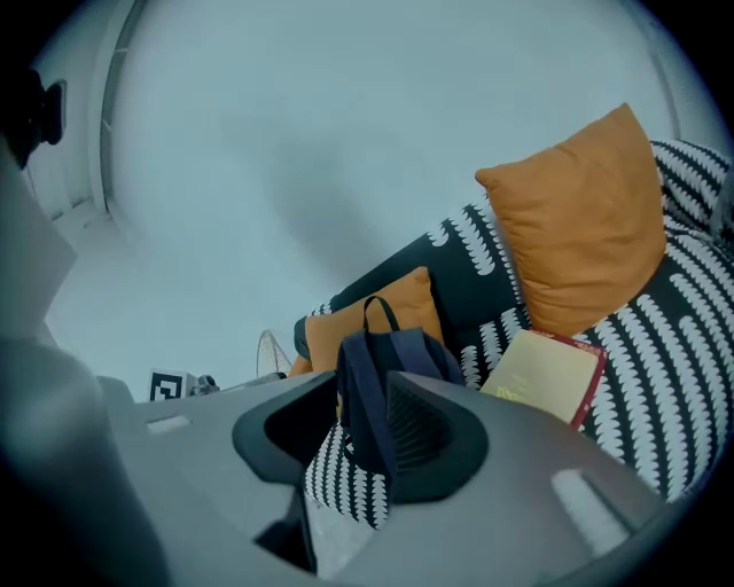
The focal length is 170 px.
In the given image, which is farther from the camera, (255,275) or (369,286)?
(255,275)

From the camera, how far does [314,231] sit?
561mm

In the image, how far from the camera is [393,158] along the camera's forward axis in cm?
38.3

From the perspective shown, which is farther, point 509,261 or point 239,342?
point 239,342

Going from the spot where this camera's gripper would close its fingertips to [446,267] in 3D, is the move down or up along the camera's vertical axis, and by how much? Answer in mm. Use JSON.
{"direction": "up", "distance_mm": 114}

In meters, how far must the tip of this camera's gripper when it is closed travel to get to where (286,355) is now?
1.074

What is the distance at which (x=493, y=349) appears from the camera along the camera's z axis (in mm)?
408

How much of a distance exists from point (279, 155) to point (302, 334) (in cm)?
74.9

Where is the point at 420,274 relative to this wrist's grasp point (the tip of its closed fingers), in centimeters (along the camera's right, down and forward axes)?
(14.8, -9.1, 31.8)

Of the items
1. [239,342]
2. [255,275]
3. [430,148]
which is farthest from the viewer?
[239,342]

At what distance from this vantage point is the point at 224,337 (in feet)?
4.083

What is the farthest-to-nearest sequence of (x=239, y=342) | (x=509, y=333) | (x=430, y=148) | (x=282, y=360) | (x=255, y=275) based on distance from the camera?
(x=239, y=342), (x=282, y=360), (x=255, y=275), (x=509, y=333), (x=430, y=148)

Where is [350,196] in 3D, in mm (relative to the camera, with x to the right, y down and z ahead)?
(-40, -271, 469)

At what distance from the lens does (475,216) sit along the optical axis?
0.384 m

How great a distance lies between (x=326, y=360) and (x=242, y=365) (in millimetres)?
1199

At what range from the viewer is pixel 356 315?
0.508 meters

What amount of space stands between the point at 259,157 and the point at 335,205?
0.312 meters

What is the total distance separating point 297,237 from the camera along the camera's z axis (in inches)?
23.23

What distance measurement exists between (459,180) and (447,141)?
10.4 cm

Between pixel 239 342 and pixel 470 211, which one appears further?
pixel 239 342

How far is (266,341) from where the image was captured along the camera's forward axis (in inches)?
40.72

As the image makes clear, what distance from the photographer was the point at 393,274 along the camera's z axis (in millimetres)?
534

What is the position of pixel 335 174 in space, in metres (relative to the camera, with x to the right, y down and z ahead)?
(-0.081, -0.326, 0.437)

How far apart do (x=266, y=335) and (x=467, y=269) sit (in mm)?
1128

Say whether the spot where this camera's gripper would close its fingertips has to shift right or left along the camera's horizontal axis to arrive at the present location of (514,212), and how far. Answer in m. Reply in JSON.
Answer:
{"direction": "right", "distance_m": 0.243}

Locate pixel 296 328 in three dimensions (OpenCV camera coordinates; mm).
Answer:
(-350, 201, 852)

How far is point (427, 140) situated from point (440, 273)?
0.354 meters
